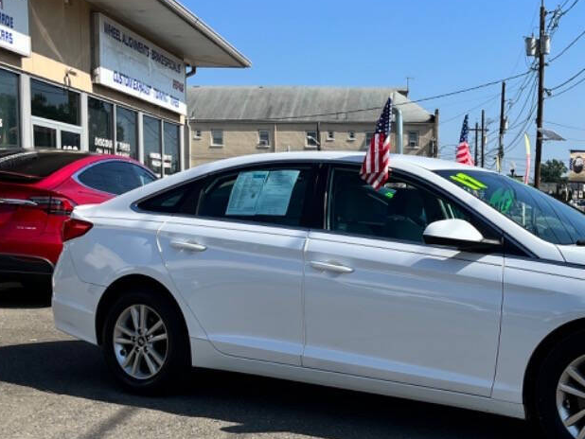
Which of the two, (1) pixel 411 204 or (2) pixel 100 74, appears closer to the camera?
(1) pixel 411 204

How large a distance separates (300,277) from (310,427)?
85 centimetres

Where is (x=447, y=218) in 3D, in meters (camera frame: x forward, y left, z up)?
(5.03, -0.85, 0.01)

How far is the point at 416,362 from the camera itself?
15.8ft

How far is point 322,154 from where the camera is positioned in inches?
222

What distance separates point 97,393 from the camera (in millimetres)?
5982

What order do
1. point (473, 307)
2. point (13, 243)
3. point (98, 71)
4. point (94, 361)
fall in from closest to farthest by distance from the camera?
point (473, 307), point (94, 361), point (13, 243), point (98, 71)

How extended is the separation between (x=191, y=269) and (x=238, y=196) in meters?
0.53

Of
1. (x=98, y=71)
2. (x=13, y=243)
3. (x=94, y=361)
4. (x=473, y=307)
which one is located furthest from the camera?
(x=98, y=71)

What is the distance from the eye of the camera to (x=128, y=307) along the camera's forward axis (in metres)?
5.89

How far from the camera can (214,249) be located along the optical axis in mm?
5563

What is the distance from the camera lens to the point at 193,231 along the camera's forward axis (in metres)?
5.72

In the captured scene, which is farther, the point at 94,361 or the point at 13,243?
the point at 13,243

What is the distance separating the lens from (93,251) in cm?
606

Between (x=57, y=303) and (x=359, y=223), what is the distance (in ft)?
7.35

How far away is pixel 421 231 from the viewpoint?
503cm

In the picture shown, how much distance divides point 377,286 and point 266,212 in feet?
3.21

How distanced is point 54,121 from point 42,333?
27.2 ft

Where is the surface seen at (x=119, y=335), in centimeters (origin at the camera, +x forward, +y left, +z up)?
(594, 107, -73)

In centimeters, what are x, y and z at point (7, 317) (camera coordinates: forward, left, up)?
(894, 262, -92)

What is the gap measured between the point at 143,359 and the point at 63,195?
3470mm

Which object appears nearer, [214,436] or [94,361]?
[214,436]

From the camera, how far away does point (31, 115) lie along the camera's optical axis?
14917mm
